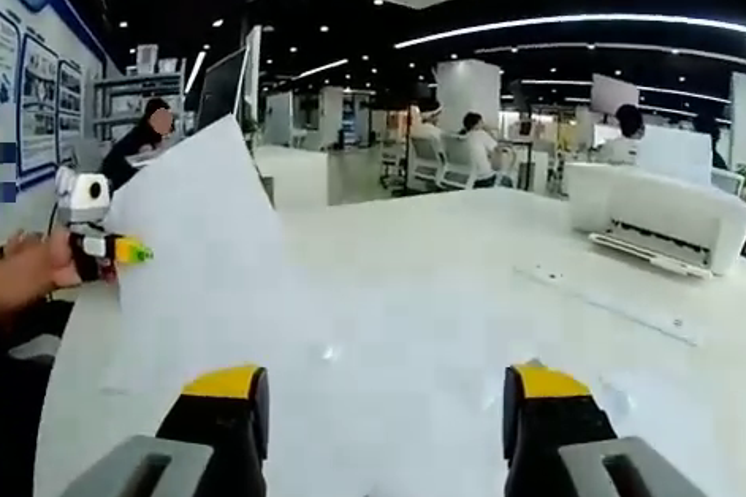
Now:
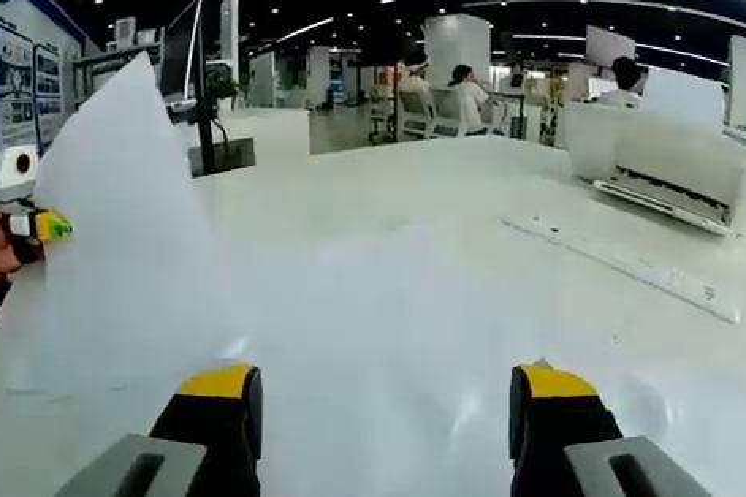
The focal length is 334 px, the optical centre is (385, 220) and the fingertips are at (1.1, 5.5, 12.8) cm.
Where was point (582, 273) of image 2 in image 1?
[575, 313]
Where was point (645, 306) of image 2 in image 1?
[632, 339]
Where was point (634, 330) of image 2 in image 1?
[622, 357]
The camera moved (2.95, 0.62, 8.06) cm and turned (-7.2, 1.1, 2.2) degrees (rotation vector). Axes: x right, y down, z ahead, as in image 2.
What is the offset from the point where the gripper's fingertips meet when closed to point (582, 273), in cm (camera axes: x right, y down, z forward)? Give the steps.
Match in image 1: (575, 313)
Lens distortion: too large to triangulate
Depth ≈ 25.8 cm
Right of the camera ≈ 17.6 cm
Down from the camera ≈ 4.7 cm
Offset = (right, down, depth) - fingertips = (17.6, 4.7, 25.8) - (1.1, 5.5, 12.8) = (16.5, -0.8, 13.0) cm
If I closed now, would that point be between the fingertips? no
